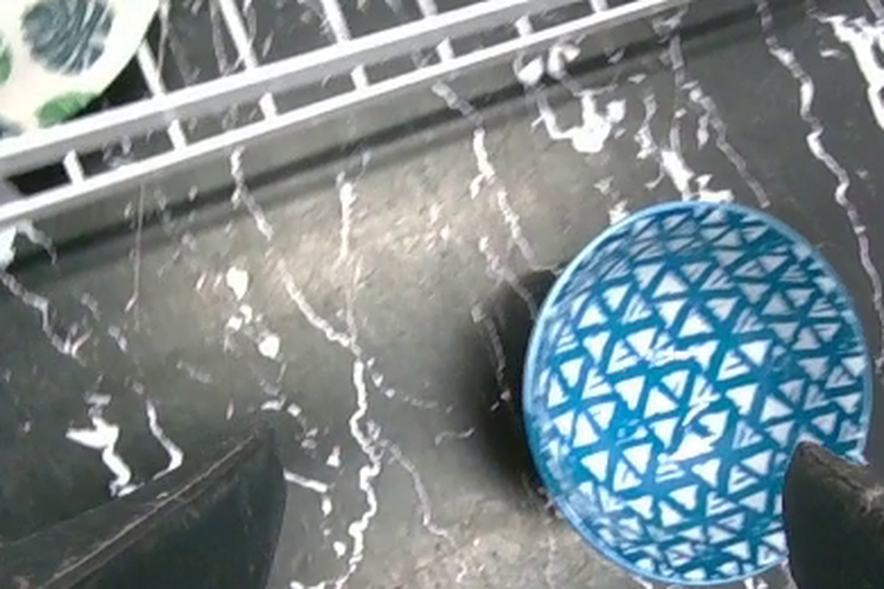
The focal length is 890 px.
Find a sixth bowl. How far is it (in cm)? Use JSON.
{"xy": [699, 347], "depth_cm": 31.9}
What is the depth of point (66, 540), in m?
0.097
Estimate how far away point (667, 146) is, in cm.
33.1
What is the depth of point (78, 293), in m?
0.267
